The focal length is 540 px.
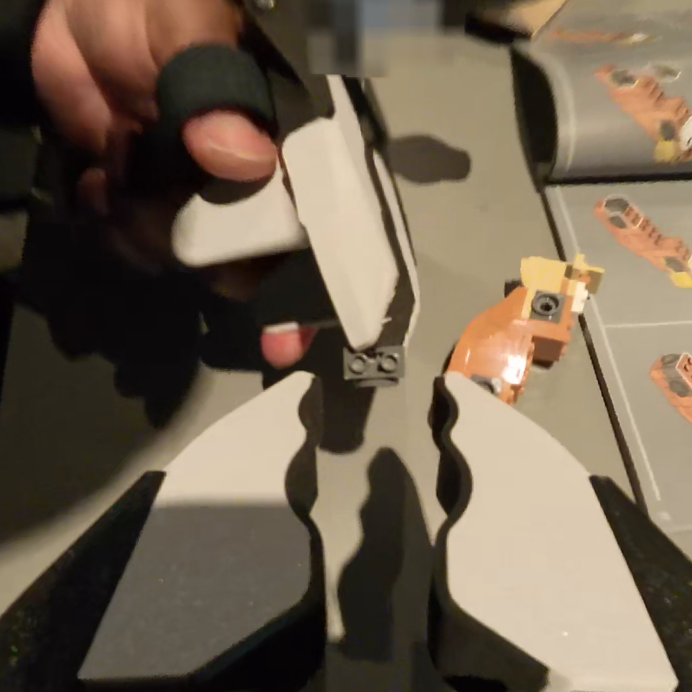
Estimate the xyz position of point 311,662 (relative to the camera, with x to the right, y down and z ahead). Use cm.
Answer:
(-0.5, 4.4, 7.0)

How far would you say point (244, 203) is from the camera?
157 millimetres

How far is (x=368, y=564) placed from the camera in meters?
0.192

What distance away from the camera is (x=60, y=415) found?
0.744 feet

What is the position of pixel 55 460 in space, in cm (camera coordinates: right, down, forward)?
(-11.3, 4.7, 21.6)

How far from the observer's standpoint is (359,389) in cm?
23.2

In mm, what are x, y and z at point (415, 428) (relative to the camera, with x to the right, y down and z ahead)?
(30, 36, 221)

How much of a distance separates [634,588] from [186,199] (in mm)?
165

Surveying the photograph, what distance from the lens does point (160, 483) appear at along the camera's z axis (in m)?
0.090

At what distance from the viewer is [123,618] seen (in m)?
0.067

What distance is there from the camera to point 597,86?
27.6cm

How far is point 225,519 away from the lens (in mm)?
82

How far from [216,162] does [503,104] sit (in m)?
0.240

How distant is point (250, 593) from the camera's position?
69 mm
